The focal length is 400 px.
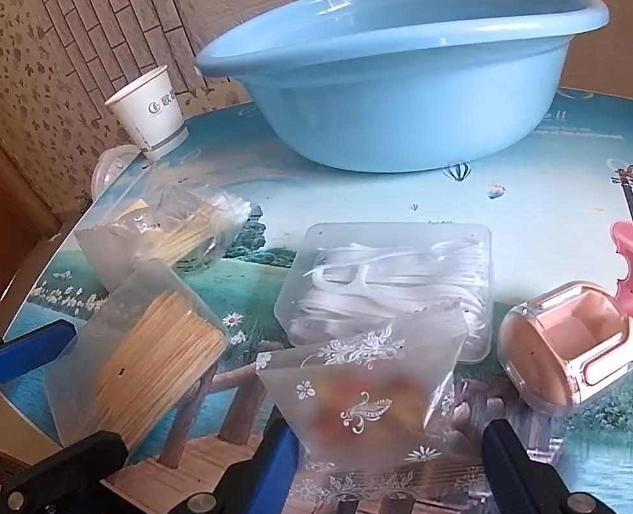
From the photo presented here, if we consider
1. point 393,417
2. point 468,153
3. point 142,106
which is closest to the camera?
point 393,417

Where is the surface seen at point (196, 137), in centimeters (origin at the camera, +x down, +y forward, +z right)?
(-12.8, 39.0, -12.9)

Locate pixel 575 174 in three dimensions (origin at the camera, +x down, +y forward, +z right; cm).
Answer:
(-5.5, 18.9, 14.6)

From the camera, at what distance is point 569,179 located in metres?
0.19

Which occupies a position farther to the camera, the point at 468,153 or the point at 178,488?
the point at 468,153

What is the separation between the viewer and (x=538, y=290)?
0.478 feet

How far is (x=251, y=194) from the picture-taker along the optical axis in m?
0.26

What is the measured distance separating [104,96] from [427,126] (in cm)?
129.3

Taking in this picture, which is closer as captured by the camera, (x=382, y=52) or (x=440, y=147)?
(x=382, y=52)

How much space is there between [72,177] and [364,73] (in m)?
1.86

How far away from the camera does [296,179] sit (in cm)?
25.9

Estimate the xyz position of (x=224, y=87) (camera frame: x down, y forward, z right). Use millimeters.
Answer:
(-439, 931, -249)

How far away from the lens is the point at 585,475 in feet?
0.30

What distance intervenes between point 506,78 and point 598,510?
0.17 meters

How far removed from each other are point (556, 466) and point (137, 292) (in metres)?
0.20

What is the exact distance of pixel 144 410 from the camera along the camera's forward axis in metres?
0.15

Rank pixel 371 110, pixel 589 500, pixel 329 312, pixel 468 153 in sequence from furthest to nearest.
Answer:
1. pixel 468 153
2. pixel 371 110
3. pixel 329 312
4. pixel 589 500

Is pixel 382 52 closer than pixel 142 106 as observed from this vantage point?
Yes

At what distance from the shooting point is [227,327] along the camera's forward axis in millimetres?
186

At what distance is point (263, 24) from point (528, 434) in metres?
0.33

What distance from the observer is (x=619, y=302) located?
12.8 centimetres

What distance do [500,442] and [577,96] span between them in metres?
0.30

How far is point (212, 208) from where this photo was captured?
22.0 centimetres
